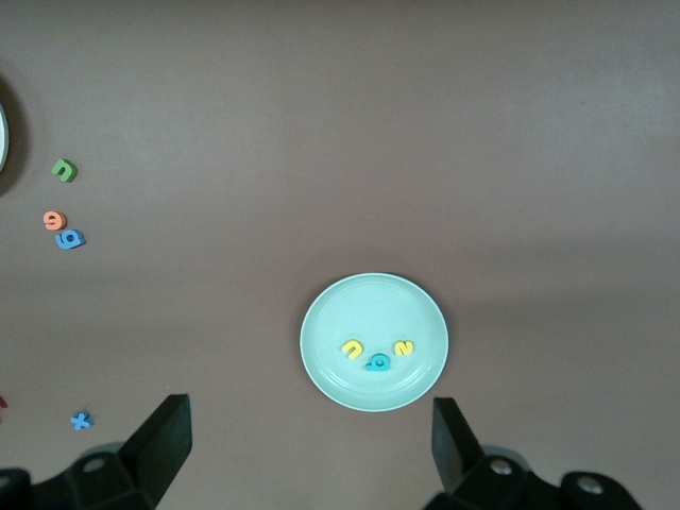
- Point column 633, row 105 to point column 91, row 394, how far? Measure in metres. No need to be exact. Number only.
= 0.85
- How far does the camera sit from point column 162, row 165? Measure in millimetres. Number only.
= 545
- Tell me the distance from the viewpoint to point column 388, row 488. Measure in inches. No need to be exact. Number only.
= 25
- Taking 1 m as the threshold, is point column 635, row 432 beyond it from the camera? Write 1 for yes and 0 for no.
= 0
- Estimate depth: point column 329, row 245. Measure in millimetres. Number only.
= 554
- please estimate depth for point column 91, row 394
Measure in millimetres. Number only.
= 618
